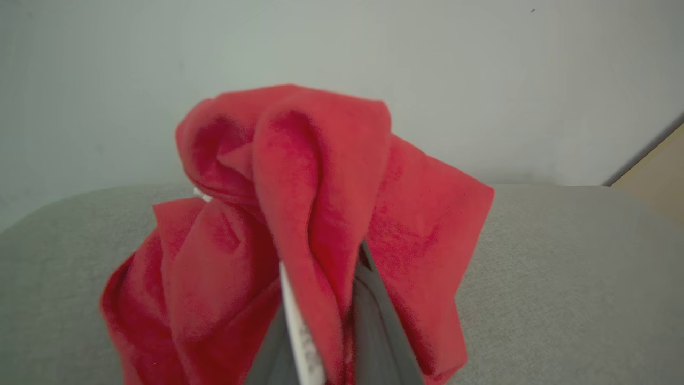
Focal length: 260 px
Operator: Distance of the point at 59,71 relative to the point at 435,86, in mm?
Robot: 393 mm
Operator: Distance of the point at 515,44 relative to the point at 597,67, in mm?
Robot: 182 mm
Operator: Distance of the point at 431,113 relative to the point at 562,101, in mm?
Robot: 229 mm
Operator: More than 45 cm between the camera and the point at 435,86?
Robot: no
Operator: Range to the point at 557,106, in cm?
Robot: 38.7 cm
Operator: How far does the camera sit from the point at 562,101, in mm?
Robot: 383 mm
